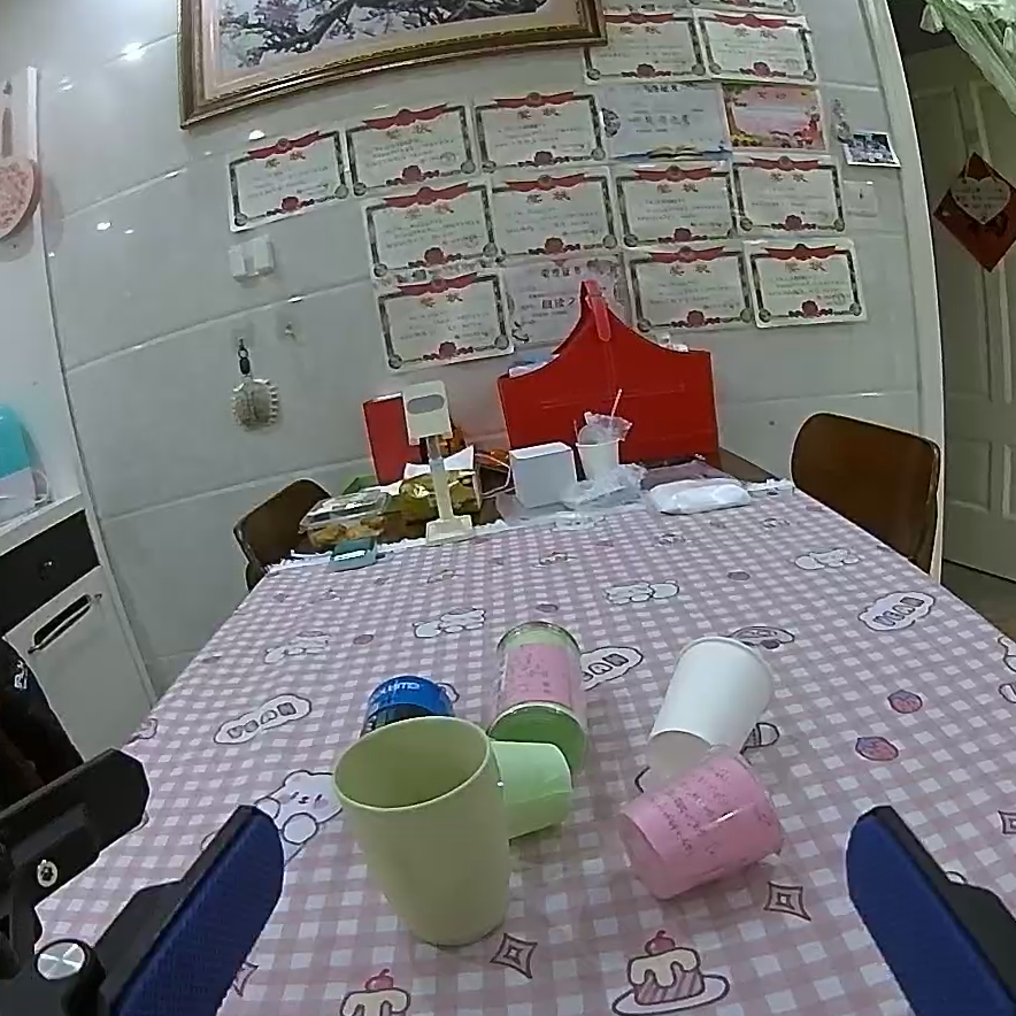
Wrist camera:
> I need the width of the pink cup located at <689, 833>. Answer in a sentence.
The real-world width of the pink cup located at <689, 833> is close to 3.1 inches.
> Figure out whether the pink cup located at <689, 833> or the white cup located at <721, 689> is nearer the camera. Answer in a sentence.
In the comparison between the white cup located at <721, 689> and the pink cup located at <689, 833>, the closer to the camera is the pink cup.
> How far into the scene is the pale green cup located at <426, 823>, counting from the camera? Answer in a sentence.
The estimated depth of the pale green cup located at <426, 823> from the camera is 11.8 inches.
